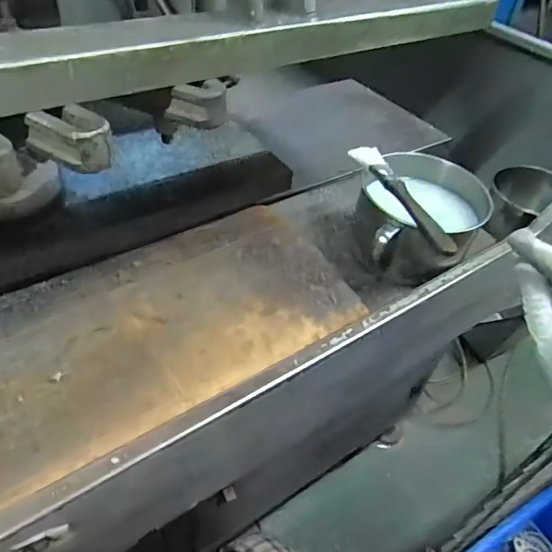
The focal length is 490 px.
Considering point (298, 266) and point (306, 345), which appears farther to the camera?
point (298, 266)

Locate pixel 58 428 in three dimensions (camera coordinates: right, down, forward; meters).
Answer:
(-0.160, 0.113, 0.364)

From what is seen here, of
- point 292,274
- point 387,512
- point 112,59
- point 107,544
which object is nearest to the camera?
point 112,59

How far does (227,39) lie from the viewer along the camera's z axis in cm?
34.7

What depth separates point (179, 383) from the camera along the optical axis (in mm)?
402

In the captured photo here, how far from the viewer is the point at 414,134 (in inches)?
30.83

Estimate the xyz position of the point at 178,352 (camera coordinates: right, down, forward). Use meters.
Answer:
(-0.084, 0.065, 0.421)

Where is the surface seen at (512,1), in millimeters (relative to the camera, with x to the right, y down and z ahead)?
(869, -1009, 1811)

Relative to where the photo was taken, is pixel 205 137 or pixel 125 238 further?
pixel 205 137

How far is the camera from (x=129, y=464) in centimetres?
34.2

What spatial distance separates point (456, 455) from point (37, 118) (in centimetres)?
137.7

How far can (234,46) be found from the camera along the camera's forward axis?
354mm

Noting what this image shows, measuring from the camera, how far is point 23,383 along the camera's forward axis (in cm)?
38.5

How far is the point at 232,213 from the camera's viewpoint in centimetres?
54.8

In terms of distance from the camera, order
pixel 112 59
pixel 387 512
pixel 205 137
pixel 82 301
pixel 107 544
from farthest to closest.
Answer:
pixel 387 512 → pixel 205 137 → pixel 82 301 → pixel 107 544 → pixel 112 59

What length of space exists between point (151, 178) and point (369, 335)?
0.290 m

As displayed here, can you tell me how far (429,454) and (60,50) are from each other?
53.67 inches

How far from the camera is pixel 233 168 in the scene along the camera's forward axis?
1.771 feet

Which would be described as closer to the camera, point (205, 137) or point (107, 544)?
point (107, 544)

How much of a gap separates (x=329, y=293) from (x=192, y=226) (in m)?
0.166

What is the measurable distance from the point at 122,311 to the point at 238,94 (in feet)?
1.766

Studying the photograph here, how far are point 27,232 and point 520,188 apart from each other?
2.594ft

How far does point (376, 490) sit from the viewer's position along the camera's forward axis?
3.874ft
